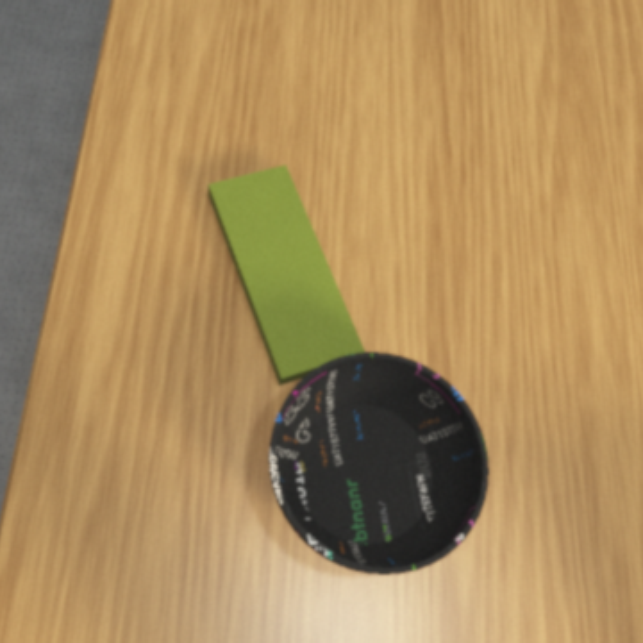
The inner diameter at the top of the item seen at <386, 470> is 7 cm.
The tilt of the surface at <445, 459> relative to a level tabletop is 57 degrees.
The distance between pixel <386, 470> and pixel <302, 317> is 6 cm.
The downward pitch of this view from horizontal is 66 degrees.
